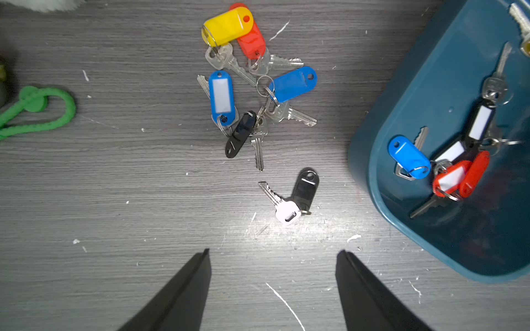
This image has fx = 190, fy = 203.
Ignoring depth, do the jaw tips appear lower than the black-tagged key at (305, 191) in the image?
yes
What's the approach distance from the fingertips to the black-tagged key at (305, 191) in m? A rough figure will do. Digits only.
0.10
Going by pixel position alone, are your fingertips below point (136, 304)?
no
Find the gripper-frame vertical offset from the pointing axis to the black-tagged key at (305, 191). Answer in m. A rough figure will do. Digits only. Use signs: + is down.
0.03
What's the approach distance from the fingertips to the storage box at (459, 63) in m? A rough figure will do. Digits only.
0.14
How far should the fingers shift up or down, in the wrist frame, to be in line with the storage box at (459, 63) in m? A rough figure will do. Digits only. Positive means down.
-0.09
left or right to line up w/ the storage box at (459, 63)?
right
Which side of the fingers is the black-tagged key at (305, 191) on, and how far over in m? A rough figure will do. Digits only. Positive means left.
-0.04
